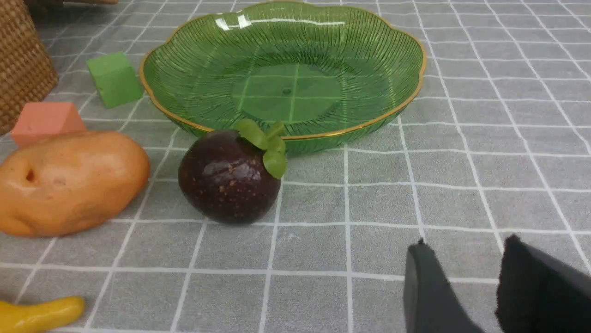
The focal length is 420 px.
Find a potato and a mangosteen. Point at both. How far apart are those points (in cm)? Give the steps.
Potato: at (69, 182), depth ~ 24.9 cm
Mangosteen: at (228, 178), depth ~ 24.9 cm
Gap across the image ~ 9.4 cm
Depth gap = 24.9 - 24.9 = 0.0 cm
Distance = sqrt(gap across the image**2 + depth gap**2) = sqrt(9.4**2 + 0.0**2) = 9.4 cm
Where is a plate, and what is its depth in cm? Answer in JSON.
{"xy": [286, 88], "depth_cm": 41.4}
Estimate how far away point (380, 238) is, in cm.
27.6
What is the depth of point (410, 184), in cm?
31.1
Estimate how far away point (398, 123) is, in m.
0.367
